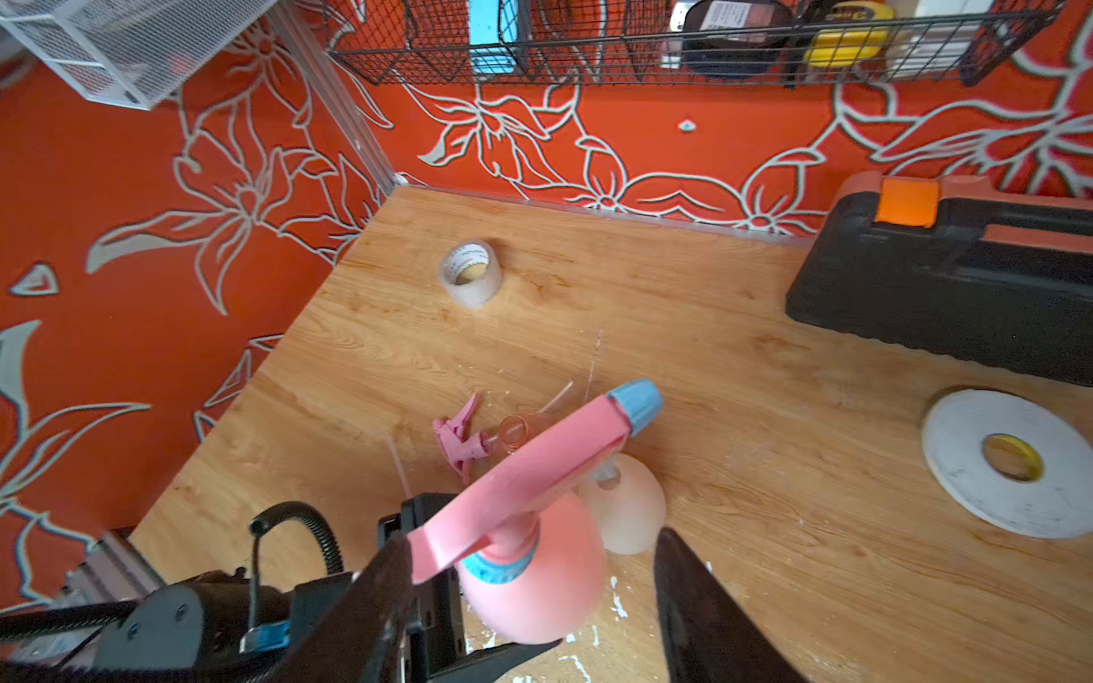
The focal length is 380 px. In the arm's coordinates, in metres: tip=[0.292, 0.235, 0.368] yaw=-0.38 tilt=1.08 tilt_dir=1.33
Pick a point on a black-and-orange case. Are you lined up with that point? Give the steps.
Black-and-orange case: at (947, 284)
Where the gripper would land if it went straight down: (600, 587)
Offset right in the image ≈ 0.302 m
Offset up in the image ≈ 0.207 m
Image right, in the arm's axes = (cos(yaw), sin(yaw)) = (cos(-0.38), sin(-0.38)) = (0.929, -0.371)
Image up, in the arm's axes = (-sin(yaw), cos(yaw)) = (0.371, 0.929)
Move = offset right × image right + offset up × image up = 0.302 × (0.929, -0.371) + 0.207 × (0.371, 0.929) = (0.357, 0.080) m
Target = tip + move = (0.292, 0.235) + (0.357, 0.080) = (0.649, 0.315) m
Distance to move = √(0.357² + 0.080²) = 0.366 m
Lined up (within 0.02 m)? 0.366 ≥ 0.02, so no
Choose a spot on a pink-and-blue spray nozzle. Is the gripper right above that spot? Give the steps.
Pink-and-blue spray nozzle: at (550, 460)
Where the gripper would land if it went straight down: (600, 587)
Offset right in the image ≈ 0.001 m
Offset up in the image ≈ 0.024 m
Image right, in the arm's axes = (cos(yaw), sin(yaw)) = (cos(-0.38), sin(-0.38)) = (0.929, -0.371)
Image up, in the arm's axes = (-sin(yaw), cos(yaw)) = (0.371, 0.929)
Move = offset right × image right + offset up × image up = 0.001 × (0.929, -0.371) + 0.024 × (0.371, 0.929) = (0.010, 0.022) m
Target = tip + move = (0.292, 0.235) + (0.010, 0.022) = (0.302, 0.257) m
Distance to move = √(0.010² + 0.022²) = 0.024 m
Lined up (within 0.02 m)? 0.024 ≥ 0.02, so no
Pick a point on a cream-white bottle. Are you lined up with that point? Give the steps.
Cream-white bottle: at (627, 507)
Where the gripper would land if it went straight down: (600, 587)
Offset right in the image ≈ 0.017 m
Offset up in the image ≈ 0.055 m
Image right, in the arm's axes = (cos(yaw), sin(yaw)) = (cos(-0.38), sin(-0.38)) = (0.929, -0.371)
Image up, in the arm's axes = (-sin(yaw), cos(yaw)) = (0.371, 0.929)
Move = offset right × image right + offset up × image up = 0.017 × (0.929, -0.371) + 0.055 × (0.371, 0.929) = (0.036, 0.045) m
Target = tip + move = (0.292, 0.235) + (0.036, 0.045) = (0.328, 0.280) m
Distance to move = √(0.036² + 0.045²) = 0.058 m
Lined up (within 0.02 m)? 0.058 ≥ 0.02, so no
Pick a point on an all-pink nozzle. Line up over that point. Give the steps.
All-pink nozzle: at (458, 440)
Where the gripper would land if it went straight down: (600, 587)
Offset right in the image ≈ -0.187 m
Offset up in the image ≈ 0.158 m
Image right, in the arm's axes = (cos(yaw), sin(yaw)) = (cos(-0.38), sin(-0.38)) = (0.929, -0.371)
Image up, in the arm's axes = (-sin(yaw), cos(yaw)) = (0.371, 0.929)
Move = offset right × image right + offset up × image up = -0.187 × (0.929, -0.371) + 0.158 × (0.371, 0.929) = (-0.115, 0.216) m
Target = tip + move = (0.292, 0.235) + (-0.115, 0.216) = (0.177, 0.451) m
Distance to move = √((-0.115)² + 0.216²) = 0.245 m
Lined up before moving (within 0.02 m)? 0.245 ≥ 0.02, so no
